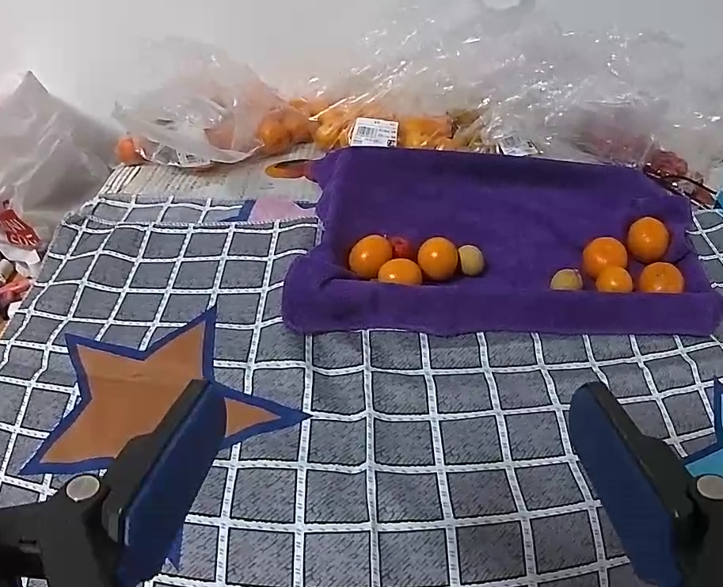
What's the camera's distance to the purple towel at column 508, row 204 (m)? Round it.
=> 0.47 meters, roughly.
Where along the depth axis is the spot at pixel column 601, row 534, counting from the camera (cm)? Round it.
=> About 24 centimeters from the camera.
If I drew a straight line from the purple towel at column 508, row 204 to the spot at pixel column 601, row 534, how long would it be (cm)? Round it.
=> About 33 centimeters, straight-line.
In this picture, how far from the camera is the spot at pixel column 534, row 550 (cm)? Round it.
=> Close to 23 centimeters.
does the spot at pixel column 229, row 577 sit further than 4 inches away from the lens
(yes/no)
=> Yes.
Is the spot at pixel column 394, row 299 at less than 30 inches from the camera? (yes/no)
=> Yes.
